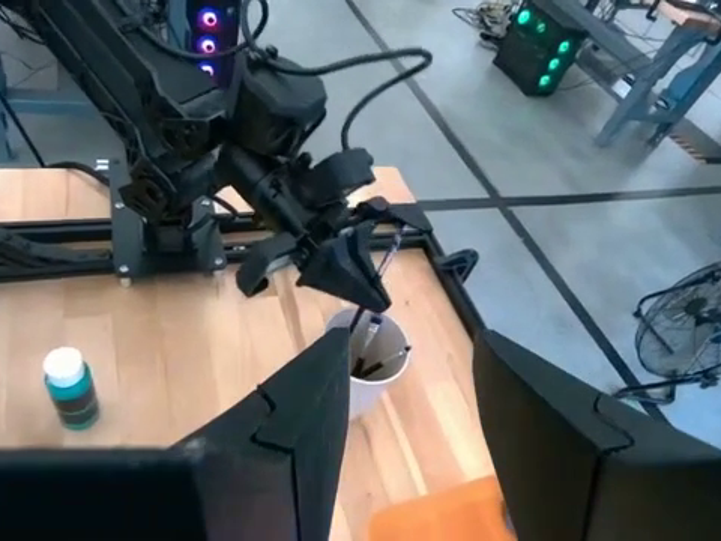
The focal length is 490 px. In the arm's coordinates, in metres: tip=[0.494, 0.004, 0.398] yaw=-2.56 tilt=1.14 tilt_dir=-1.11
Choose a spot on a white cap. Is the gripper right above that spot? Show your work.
White cap: at (65, 359)
Where the gripper would land: below the image
Gap right in the image ≈ -0.192 m
Gap up in the image ≈ 0.159 m
Image right, in the arm's axes = (cos(yaw), sin(yaw)) = (cos(-2.56), sin(-2.56)) = (-0.836, -0.549)
Image up, in the arm's axes = (-sin(yaw), cos(yaw)) = (0.549, -0.836)
Move = gap right * image right + gap up * image up = -0.192 * (-0.836, -0.549) + 0.159 * (0.549, -0.836) = (0.248, -0.028) m
Goal = tip + move = (0.494, 0.004) + (0.248, -0.028) = (0.742, -0.024) m
Length of the move = sqrt(0.248^2 + (-0.028)^2) = 0.250 m
Lined up (within 0.02 m)? 0.250 >= 0.02, so no
